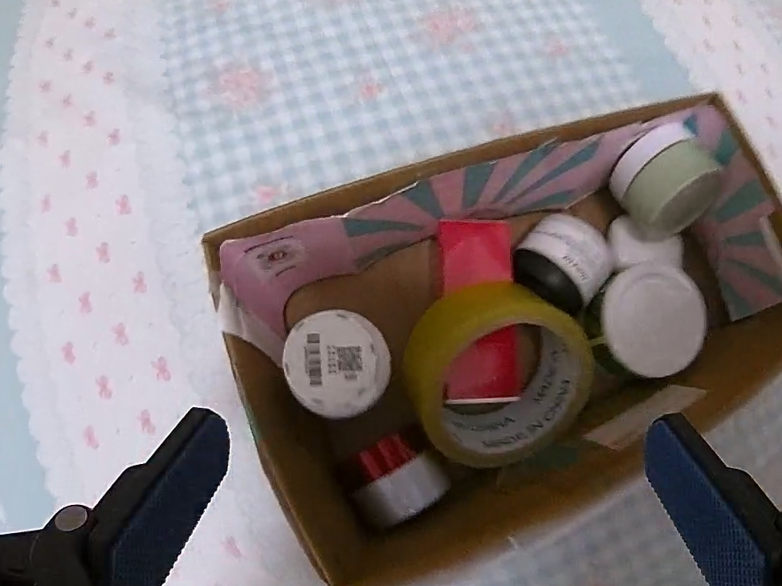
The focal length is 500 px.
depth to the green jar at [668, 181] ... 10.2 inches
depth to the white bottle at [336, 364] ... 7.7 inches
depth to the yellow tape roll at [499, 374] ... 9.8 inches
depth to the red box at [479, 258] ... 10.3 inches
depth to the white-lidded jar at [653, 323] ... 10.0 inches
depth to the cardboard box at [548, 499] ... 7.7 inches
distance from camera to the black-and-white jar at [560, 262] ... 10.2 inches
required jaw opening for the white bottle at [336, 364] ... 1.7 inches
